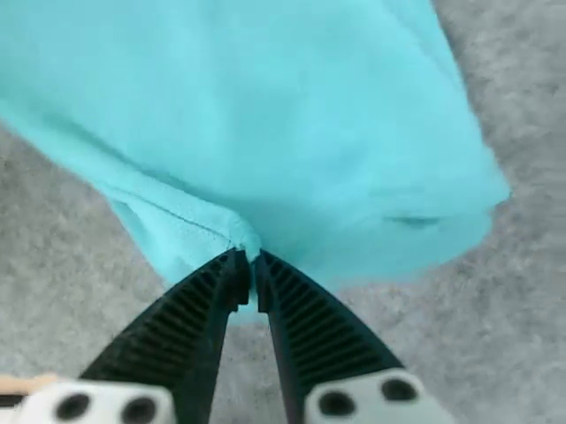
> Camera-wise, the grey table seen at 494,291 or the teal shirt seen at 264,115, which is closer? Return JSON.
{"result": "teal shirt"}
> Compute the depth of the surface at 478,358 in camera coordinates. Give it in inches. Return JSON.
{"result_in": 8.8}
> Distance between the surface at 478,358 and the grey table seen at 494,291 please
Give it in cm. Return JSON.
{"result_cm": 4.7}
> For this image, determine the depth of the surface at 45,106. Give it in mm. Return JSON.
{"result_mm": 155}
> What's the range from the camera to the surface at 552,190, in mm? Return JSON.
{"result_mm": 175}
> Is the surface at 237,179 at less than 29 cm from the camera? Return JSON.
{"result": true}
